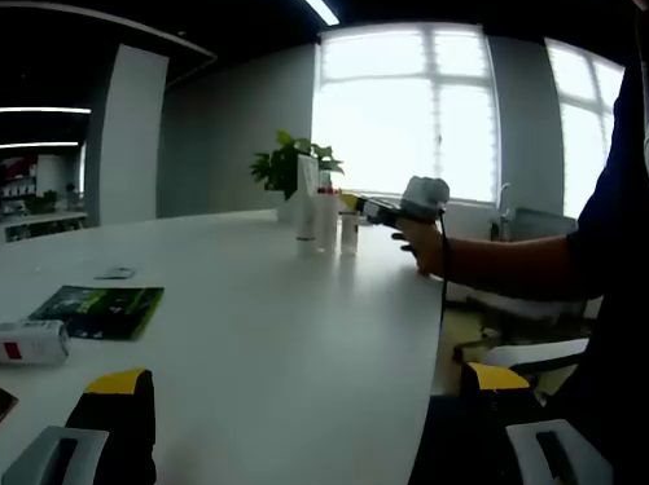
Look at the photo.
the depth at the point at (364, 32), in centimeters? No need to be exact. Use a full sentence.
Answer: Measured from the camera, the point at (364, 32) is 216 centimeters away.
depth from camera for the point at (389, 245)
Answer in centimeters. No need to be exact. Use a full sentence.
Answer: Measured from the camera, the point at (389, 245) is 72 centimeters away.
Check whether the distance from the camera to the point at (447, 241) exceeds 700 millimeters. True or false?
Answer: False.
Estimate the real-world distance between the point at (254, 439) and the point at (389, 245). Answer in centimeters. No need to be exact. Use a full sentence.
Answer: The direct distance between the point at (254, 439) and the point at (389, 245) works out to 65 centimeters.
